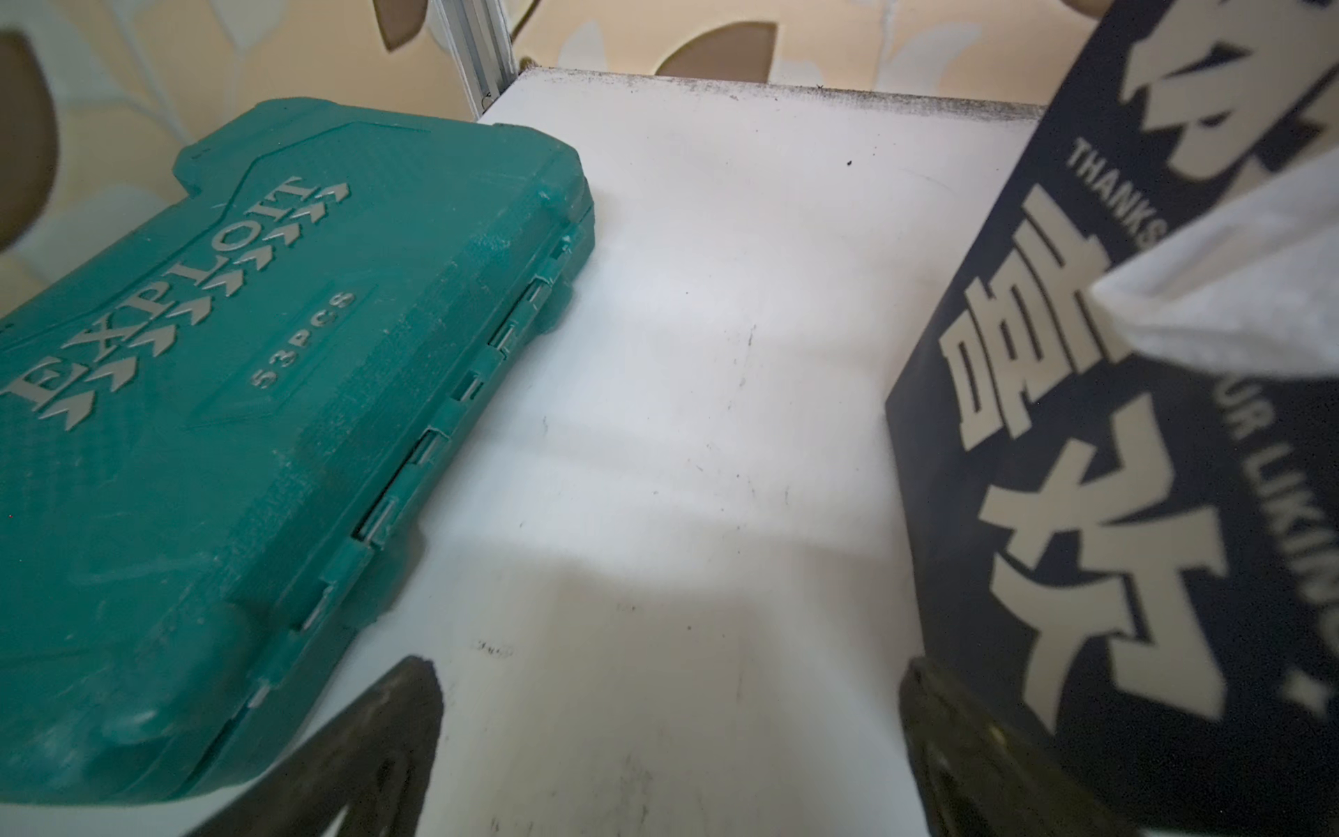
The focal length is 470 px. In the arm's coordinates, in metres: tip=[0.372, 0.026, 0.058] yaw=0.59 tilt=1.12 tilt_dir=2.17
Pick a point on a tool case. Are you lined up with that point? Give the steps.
Tool case: pixel (289, 399)
Where the gripper would land if lowered straight down: (670, 715)
Gap right in the image ≈ -0.107 m
Gap up in the image ≈ 0.066 m
Image right, in the arm's axes = (cos(yaw), sin(yaw)) = (cos(0.59), sin(0.59)) = (0.831, 0.556)
Image up, in the arm's axes = (-sin(yaw), cos(yaw)) = (-0.556, 0.831)
Move = gap right · image right + gap up · image up = -0.107 · (0.831, 0.556) + 0.066 · (-0.556, 0.831) = (-0.126, -0.005) m
New position = tip + move = (0.372, 0.026) + (-0.126, -0.005) = (0.246, 0.021) m
Length of the move = √((-0.126)² + (-0.005)²) = 0.126 m
Lined up (within 0.02 m)? 0.126 ≥ 0.02, so no
